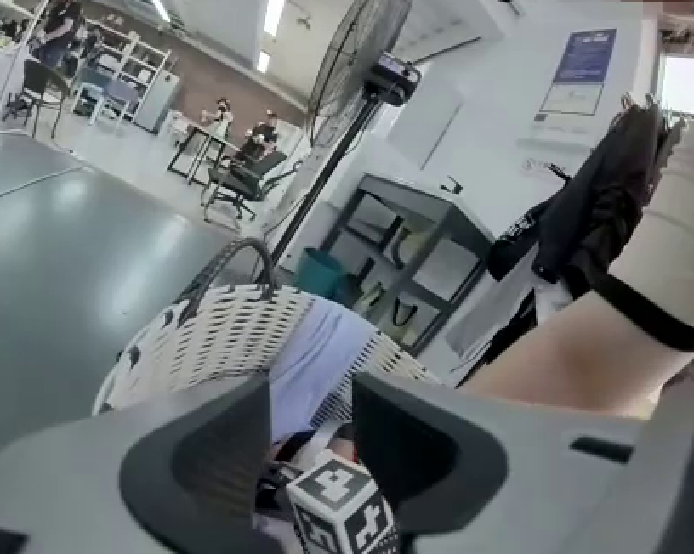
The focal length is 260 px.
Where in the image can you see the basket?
[198,332]

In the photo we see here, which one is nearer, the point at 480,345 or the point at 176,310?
the point at 176,310

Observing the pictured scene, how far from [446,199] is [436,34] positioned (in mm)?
2570

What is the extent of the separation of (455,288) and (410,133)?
1096 millimetres

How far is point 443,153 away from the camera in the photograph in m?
1.558

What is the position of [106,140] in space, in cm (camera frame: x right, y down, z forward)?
(-301.2, -170.7, 214.6)

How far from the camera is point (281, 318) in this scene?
33.9 centimetres

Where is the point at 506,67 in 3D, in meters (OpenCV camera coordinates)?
(1.106, -1.346, 1.276)

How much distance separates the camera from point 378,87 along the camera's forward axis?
0.774 meters

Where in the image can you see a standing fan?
(359, 43)

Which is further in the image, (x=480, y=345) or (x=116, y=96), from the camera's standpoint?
(x=116, y=96)

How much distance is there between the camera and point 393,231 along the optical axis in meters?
1.590

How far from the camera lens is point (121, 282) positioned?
591 millimetres

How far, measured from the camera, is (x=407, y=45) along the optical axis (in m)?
2.353

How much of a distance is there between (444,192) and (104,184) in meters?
1.619

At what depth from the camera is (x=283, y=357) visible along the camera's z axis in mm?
368

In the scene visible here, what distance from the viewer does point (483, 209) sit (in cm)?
119.7

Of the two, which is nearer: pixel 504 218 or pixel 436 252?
pixel 504 218

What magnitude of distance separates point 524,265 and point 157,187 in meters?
2.839
